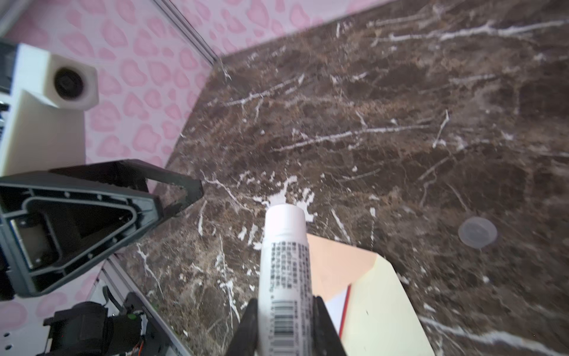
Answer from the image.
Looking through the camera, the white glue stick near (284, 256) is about 9 centimetres away.
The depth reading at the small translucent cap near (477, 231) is 21 centimetres.
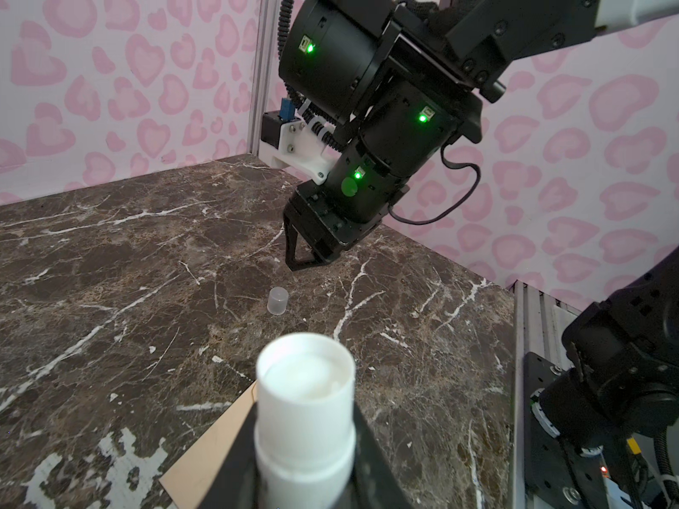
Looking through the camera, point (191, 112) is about 60 centimetres away.
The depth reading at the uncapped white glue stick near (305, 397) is 6 centimetres.
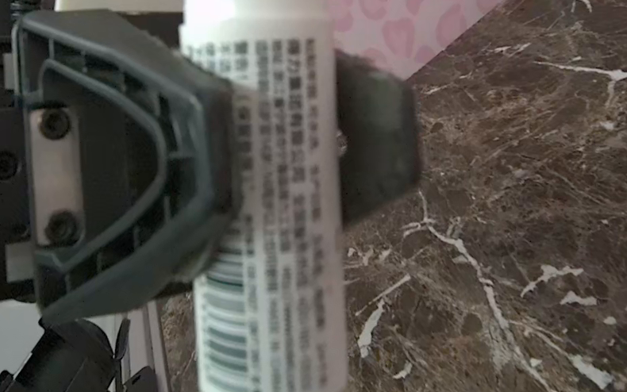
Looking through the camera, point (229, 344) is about 8 centimetres away.
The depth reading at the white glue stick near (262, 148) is 8 centimetres.
